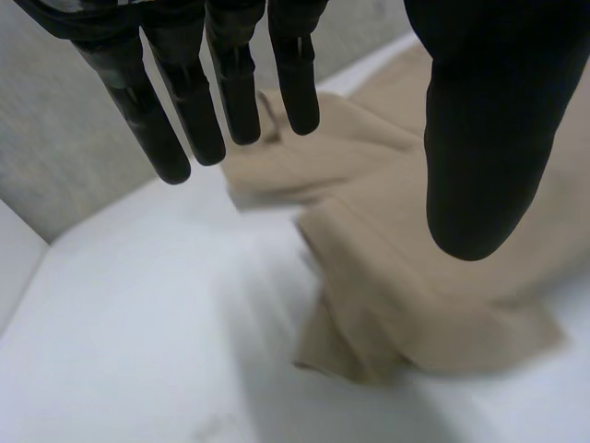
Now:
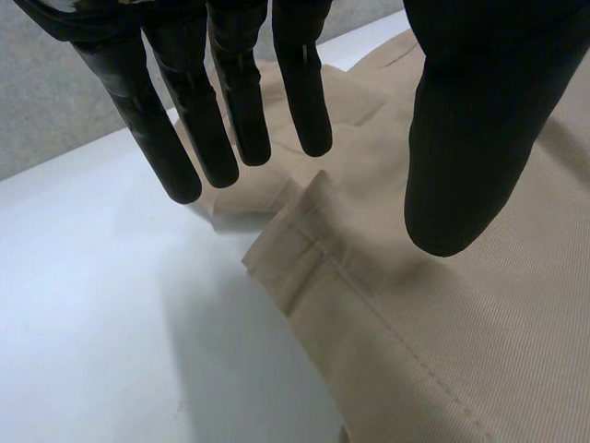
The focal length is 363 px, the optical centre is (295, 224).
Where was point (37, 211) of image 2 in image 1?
[135, 234]
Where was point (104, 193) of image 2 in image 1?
[187, 215]
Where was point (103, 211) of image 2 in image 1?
[189, 231]
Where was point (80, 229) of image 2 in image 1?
[172, 247]
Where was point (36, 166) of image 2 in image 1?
[128, 195]
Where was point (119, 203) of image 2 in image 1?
[201, 223]
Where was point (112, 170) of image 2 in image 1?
[191, 194]
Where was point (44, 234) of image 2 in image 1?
[144, 254]
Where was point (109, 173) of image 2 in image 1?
[189, 197]
